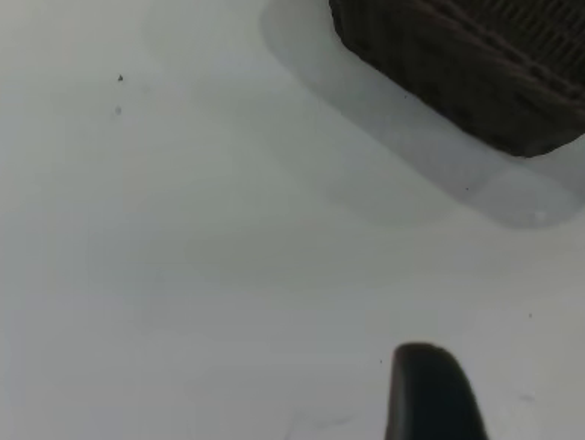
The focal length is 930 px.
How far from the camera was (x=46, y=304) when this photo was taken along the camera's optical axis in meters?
0.445

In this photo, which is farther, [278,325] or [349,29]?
[349,29]

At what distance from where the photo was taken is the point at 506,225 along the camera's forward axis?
48.0cm

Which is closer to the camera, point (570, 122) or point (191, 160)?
point (570, 122)

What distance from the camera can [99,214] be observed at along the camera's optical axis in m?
0.467

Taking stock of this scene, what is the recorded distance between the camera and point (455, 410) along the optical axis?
107 millimetres

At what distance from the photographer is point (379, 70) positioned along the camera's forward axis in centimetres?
51.4

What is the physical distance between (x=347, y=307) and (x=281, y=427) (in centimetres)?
6.7

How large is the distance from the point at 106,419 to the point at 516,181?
23.9 cm

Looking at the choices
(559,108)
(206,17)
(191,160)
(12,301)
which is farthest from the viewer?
(206,17)

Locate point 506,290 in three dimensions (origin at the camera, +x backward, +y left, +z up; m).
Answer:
(-0.465, -0.104, -0.034)

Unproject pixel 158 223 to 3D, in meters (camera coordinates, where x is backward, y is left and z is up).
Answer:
(-0.467, 0.068, -0.002)

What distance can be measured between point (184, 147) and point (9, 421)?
0.163 meters

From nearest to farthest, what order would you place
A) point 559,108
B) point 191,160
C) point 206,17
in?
point 559,108 < point 191,160 < point 206,17

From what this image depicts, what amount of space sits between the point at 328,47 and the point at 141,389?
21.6 centimetres

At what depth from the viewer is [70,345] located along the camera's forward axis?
0.437m

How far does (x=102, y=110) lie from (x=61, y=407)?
0.528ft

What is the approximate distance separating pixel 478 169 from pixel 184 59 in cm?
16.9

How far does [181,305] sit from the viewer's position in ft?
1.473

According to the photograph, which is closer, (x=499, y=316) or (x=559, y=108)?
(x=559, y=108)

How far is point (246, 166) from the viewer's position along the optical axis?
1.589 ft

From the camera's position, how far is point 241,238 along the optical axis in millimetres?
467

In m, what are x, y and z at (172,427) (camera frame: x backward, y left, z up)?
(-0.424, 0.055, -0.095)
